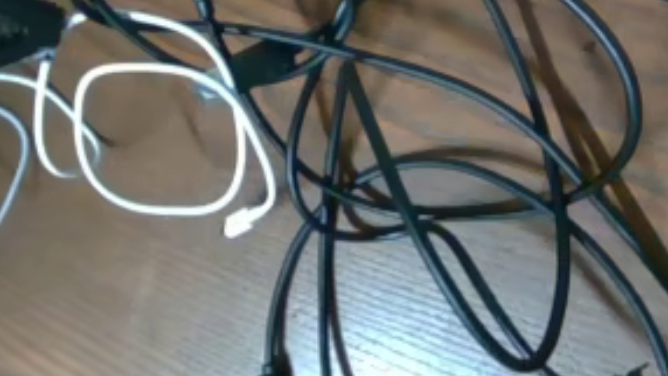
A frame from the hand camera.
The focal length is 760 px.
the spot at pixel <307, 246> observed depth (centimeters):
34.9
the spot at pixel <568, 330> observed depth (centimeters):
30.5
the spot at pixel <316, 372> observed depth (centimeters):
34.9
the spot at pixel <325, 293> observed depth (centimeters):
34.5
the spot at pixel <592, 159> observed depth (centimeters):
29.9
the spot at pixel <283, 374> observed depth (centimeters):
35.6
